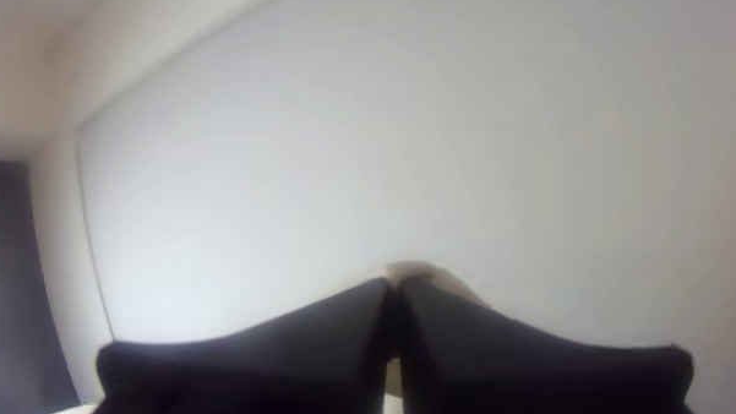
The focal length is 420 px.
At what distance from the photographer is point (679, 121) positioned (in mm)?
529

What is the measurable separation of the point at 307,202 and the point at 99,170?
2.447ft

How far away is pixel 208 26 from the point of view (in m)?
0.84

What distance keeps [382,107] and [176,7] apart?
61.4 cm

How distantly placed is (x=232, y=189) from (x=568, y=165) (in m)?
0.66

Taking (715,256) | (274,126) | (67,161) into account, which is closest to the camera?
(715,256)

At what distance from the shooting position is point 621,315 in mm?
584

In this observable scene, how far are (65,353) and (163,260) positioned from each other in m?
0.95

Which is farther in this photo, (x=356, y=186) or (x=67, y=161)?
(x=67, y=161)

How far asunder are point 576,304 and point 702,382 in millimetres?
310

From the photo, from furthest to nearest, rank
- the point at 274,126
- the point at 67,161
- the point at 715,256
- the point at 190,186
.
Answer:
the point at 67,161, the point at 190,186, the point at 274,126, the point at 715,256

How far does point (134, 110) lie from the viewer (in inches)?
38.91

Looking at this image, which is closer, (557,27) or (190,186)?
(557,27)

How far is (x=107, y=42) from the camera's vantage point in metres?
1.00

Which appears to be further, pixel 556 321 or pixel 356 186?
pixel 356 186

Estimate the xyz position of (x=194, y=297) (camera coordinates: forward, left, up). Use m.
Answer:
(0.942, 0.421, -0.221)

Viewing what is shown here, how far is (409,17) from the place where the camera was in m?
0.70

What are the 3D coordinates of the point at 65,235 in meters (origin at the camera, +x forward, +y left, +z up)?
(1.206, 1.073, -0.122)

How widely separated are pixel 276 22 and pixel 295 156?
0.29 meters

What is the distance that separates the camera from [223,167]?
875 mm

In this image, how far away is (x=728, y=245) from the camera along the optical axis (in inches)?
19.78

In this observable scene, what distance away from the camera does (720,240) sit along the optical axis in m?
0.51

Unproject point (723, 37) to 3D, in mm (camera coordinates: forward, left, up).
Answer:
(475, -597, 277)
